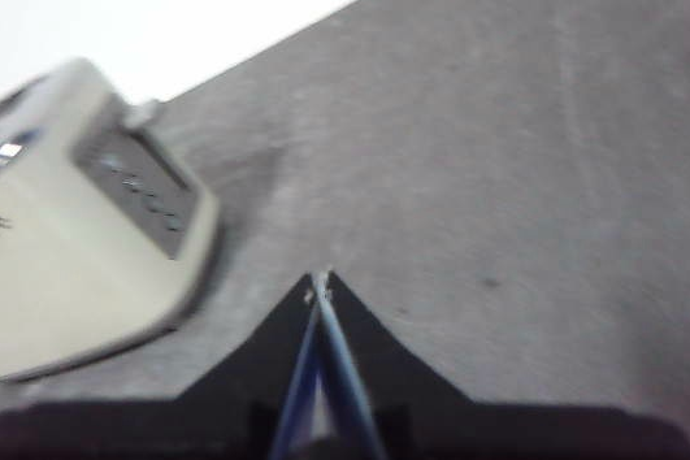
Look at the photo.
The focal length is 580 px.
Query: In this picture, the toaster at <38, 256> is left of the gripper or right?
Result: Looks like left.
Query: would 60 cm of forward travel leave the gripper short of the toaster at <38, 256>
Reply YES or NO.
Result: NO.
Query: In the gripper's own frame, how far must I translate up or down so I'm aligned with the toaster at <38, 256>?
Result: Move the gripper 11.7 cm down.
